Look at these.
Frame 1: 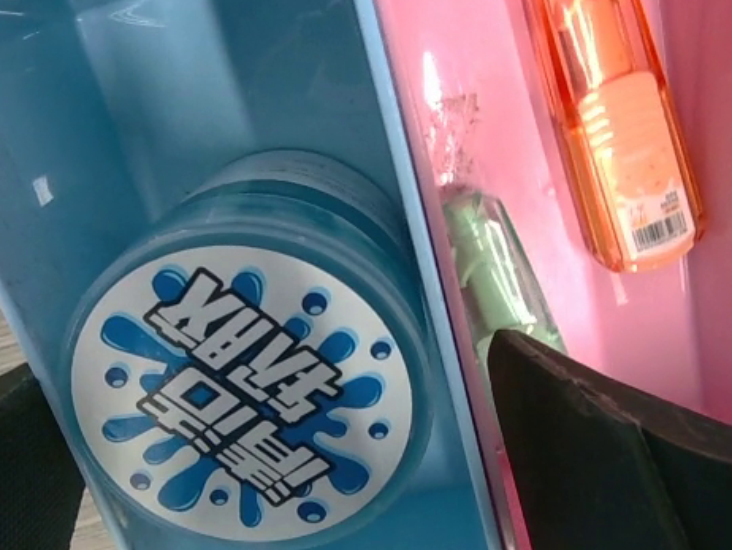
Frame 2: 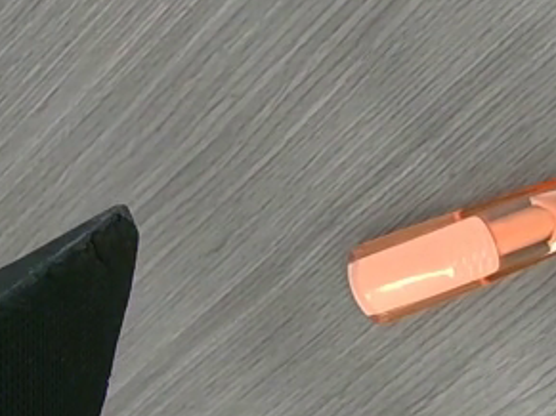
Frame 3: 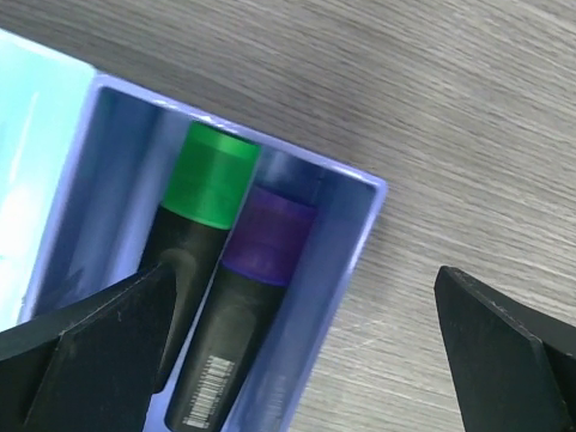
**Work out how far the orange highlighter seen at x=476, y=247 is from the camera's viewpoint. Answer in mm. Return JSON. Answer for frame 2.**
{"estimate_mm": 227}

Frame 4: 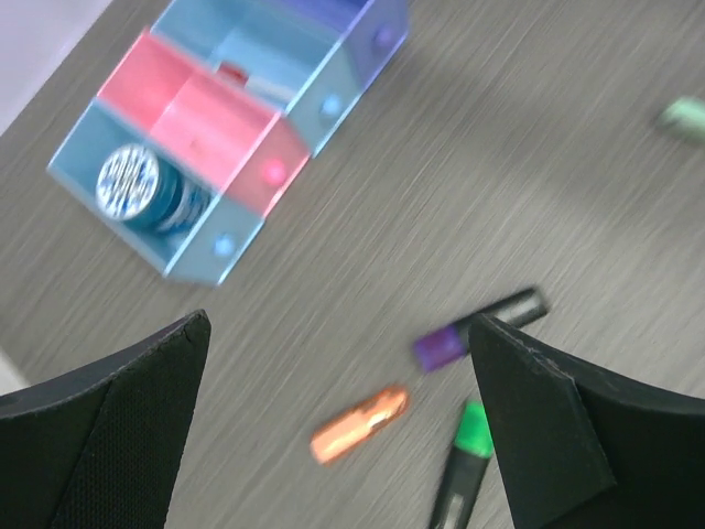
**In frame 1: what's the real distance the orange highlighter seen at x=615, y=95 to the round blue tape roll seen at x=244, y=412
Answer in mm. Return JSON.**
{"estimate_mm": 112}

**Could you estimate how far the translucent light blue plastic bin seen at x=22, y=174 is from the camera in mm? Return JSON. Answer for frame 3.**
{"estimate_mm": 183}

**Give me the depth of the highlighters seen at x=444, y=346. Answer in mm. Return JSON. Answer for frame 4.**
{"estimate_mm": 329}

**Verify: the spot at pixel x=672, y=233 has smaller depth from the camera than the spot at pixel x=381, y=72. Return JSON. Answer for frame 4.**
{"estimate": true}

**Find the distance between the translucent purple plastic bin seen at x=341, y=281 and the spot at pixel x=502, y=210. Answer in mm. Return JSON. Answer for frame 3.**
{"estimate_mm": 107}

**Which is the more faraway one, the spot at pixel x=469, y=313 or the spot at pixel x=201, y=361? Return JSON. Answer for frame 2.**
{"estimate": "spot at pixel x=201, y=361"}

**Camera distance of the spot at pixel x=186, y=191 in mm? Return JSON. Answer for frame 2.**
{"estimate_mm": 281}

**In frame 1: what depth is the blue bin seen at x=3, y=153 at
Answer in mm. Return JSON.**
{"estimate_mm": 108}

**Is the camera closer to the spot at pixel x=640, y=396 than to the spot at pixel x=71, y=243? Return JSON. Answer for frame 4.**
{"estimate": true}

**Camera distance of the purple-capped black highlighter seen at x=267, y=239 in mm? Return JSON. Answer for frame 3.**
{"estimate_mm": 159}

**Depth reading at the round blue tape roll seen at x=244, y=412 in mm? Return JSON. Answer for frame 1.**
{"estimate_mm": 99}

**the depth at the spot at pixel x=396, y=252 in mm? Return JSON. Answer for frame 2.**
{"estimate_mm": 237}

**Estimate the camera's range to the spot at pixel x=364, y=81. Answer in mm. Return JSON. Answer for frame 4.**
{"estimate_mm": 387}

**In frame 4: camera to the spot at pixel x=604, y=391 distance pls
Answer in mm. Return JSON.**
{"estimate_mm": 80}

